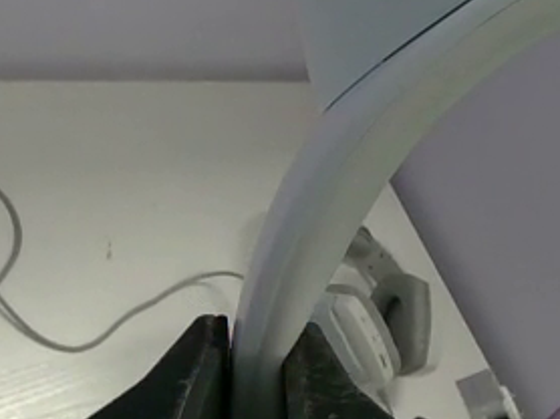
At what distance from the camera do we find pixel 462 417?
0.88 m

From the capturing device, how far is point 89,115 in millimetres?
783

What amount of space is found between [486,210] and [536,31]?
881 millimetres

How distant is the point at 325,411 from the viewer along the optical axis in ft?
0.31

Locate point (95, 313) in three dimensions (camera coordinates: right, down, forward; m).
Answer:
(-0.157, 0.089, 0.669)

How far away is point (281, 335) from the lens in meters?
0.12

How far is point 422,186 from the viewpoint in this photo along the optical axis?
102.5 cm

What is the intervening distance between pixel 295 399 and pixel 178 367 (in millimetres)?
22

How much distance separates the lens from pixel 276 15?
879mm

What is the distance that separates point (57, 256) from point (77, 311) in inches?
2.03

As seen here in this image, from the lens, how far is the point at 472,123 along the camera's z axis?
96.5 centimetres

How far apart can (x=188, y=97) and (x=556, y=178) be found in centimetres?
42.8

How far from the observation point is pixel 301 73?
1027 millimetres

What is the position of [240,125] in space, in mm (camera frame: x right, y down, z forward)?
(-45, -96, 917)

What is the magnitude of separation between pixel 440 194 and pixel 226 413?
0.91 m

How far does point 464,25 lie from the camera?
0.360 ft

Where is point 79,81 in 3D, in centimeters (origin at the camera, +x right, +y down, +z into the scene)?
(-20.1, -12.8, 80.1)

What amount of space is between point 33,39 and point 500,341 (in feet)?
2.11
